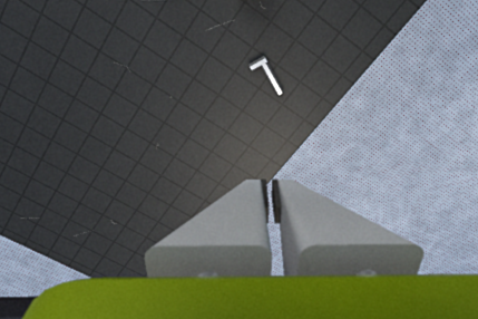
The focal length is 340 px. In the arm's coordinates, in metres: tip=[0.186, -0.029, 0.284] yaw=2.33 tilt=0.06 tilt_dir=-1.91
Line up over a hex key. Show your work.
Hex key: at (268, 73)
Where the gripper would land: (258, 43)
Gap right in the picture ≈ 0.013 m
Gap up in the picture ≈ -0.033 m
Picture right, in the arm's axes = (cos(yaw), sin(yaw)) = (cos(2.33), sin(2.33)) = (-0.688, 0.725)
Picture up, in the arm's axes = (-sin(yaw), cos(yaw)) = (-0.725, -0.688)
Move = gap right × picture right + gap up × picture up = 0.013 × (-0.688, 0.725) + (-0.033) × (-0.725, -0.688) = (0.015, 0.032) m
New position = tip + move = (0.186, -0.029) + (0.015, 0.032) = (0.201, 0.003) m
Length of the move = √(0.015² + 0.032²) = 0.035 m
Lined up already (within 0.02 m)? 0.035 ≥ 0.02, so no
